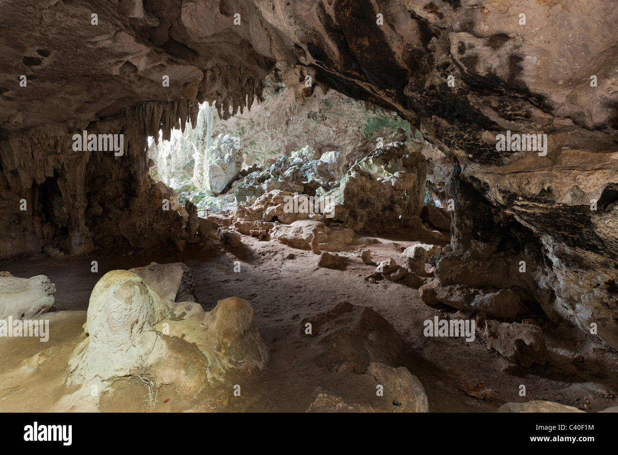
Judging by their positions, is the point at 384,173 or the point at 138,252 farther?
the point at 384,173

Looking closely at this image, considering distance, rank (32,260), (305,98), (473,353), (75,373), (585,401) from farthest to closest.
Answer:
1. (32,260)
2. (305,98)
3. (473,353)
4. (585,401)
5. (75,373)

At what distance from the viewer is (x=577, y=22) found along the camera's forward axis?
3.02 m

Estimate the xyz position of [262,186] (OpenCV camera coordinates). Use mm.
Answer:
(-3200, -2839, 21797)

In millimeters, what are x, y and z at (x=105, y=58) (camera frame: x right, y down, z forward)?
(-4384, -3627, 6793)

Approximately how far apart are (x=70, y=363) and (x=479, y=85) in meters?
5.62

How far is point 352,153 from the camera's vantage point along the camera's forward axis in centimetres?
2531

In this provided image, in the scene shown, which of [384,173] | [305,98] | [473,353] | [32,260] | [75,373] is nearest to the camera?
[75,373]

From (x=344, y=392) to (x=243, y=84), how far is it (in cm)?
805

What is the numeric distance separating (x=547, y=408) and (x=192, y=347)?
3.37 m

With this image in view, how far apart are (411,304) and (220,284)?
4.78m

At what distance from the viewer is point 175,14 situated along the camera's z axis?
21.2 feet

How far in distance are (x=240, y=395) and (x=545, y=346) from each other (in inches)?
189

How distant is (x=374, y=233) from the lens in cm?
1420

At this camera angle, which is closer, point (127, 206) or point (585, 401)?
point (585, 401)

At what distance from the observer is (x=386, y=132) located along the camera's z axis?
74.2 feet

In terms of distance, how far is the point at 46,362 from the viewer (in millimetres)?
3359

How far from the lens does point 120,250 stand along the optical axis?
11.0 meters

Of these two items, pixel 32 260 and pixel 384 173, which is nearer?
pixel 32 260

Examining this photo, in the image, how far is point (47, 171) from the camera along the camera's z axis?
9711 millimetres

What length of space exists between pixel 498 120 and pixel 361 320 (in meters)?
3.39

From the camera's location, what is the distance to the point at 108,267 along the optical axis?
9430mm

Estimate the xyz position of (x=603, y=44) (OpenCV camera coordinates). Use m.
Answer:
(2.83, -1.76, 3.03)
